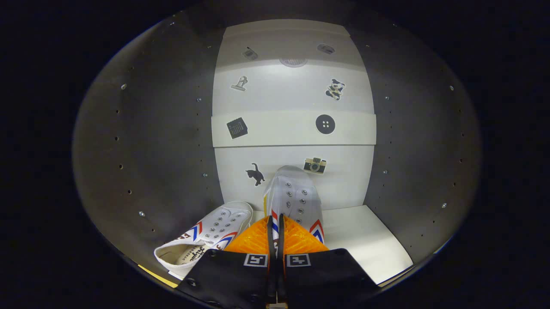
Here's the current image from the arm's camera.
Guess how far the white back panel at (294,94) is from the lens. Round it. Don't use digits.
=> twenty-four centimetres
Give me the depth of the point at (225,223). Round it. Don't use digits.
=> nineteen centimetres
Length of the straight line joining the white back panel at (294,94) and the white shelf at (365,240)? Round it. Don't use digits.
=> thirty-three centimetres
Please report the distance between the lens and the white shelf at (365,240). Round it. Don't use digits.
=> sixteen centimetres
Tell me which of the point at (164,139) and the point at (326,201) sits nearer to the lens.
=> the point at (164,139)
